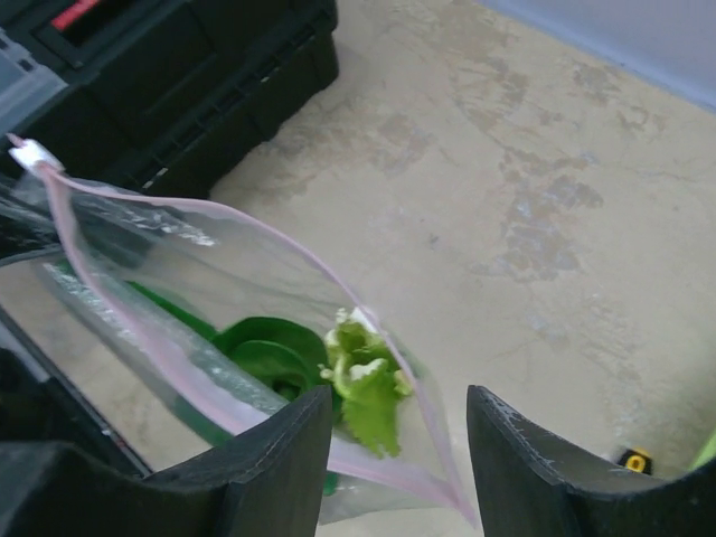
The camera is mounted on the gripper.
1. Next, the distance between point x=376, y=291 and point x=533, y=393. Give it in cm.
19.4
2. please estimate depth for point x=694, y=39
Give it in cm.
51.9
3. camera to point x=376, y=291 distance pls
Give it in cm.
53.3
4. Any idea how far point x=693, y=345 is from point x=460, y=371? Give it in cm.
23.3
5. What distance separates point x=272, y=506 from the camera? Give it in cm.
7.8
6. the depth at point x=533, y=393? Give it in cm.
46.2
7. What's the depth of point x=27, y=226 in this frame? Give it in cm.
23.2
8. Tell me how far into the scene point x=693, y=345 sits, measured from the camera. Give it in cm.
45.0
